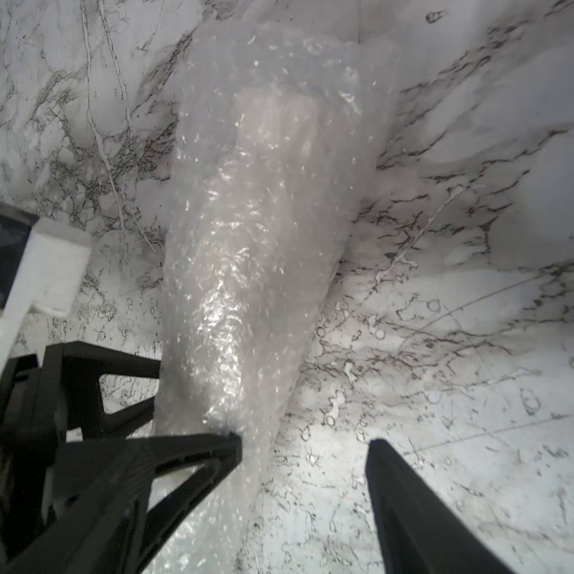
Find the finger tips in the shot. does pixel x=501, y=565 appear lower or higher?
Lower.
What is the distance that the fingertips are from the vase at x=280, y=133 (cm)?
Roughly 11.1cm.
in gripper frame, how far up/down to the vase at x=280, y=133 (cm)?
7.9cm up.
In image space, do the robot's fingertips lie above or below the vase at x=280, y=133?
Below.
